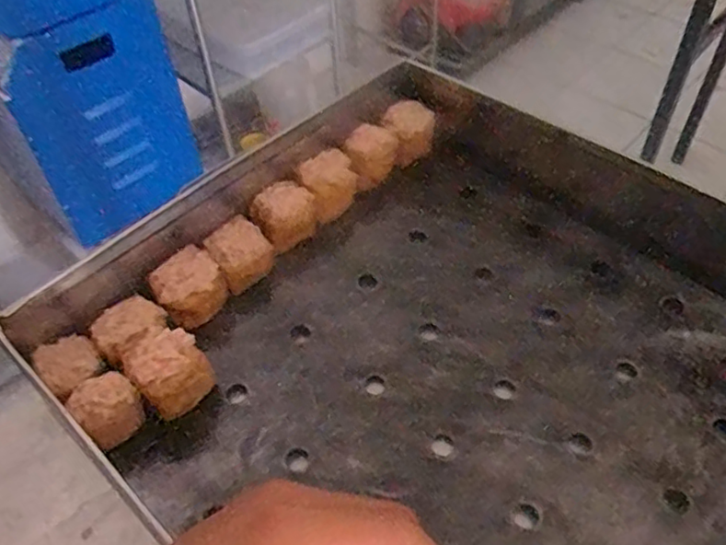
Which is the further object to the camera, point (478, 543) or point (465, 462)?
point (465, 462)

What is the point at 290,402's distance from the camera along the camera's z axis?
44.3 centimetres

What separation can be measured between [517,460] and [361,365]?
0.127 meters

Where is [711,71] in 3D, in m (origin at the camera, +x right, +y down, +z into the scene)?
(0.880, -0.507, 1.585)

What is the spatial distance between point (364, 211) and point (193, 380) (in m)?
0.212

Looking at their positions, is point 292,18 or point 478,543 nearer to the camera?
point 478,543

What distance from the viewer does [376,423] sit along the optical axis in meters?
0.431

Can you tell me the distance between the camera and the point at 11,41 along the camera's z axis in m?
1.013

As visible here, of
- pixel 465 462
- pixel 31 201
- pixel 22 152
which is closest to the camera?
pixel 465 462

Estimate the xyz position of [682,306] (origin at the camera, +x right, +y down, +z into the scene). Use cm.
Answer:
(24.3, 2.6, 47.7)

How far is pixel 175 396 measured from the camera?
0.414 meters

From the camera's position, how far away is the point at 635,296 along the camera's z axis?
0.486 meters

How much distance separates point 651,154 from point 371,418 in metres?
1.263

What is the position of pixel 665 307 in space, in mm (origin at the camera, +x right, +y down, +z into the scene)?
(230, 27, 478)

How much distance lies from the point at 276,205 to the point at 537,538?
0.296m

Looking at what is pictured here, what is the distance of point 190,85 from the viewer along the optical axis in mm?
1483

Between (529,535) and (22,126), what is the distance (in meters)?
1.186

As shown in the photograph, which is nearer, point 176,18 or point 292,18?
point 292,18

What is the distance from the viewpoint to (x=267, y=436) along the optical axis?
1.401 ft

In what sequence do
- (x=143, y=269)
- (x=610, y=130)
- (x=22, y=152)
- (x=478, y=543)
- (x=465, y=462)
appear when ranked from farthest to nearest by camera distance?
(x=610, y=130)
(x=22, y=152)
(x=143, y=269)
(x=465, y=462)
(x=478, y=543)

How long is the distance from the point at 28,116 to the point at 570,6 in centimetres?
203.8

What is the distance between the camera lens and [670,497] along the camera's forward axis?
38.4 centimetres

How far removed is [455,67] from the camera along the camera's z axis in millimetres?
2006
